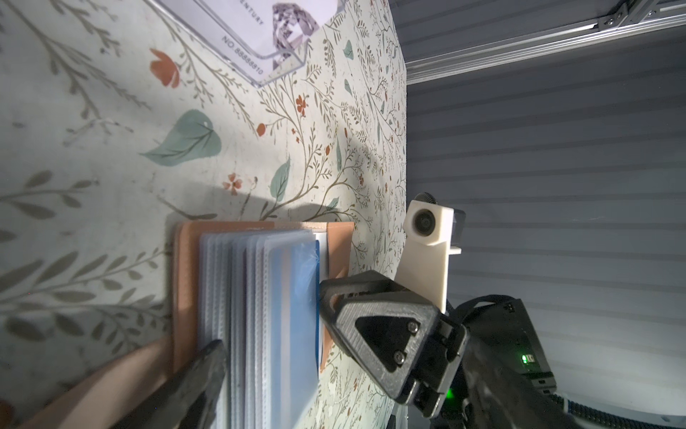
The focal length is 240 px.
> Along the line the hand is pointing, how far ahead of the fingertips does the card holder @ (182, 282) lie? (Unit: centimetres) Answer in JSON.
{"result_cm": 1.2}
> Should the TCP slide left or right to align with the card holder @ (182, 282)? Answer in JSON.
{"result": "left"}
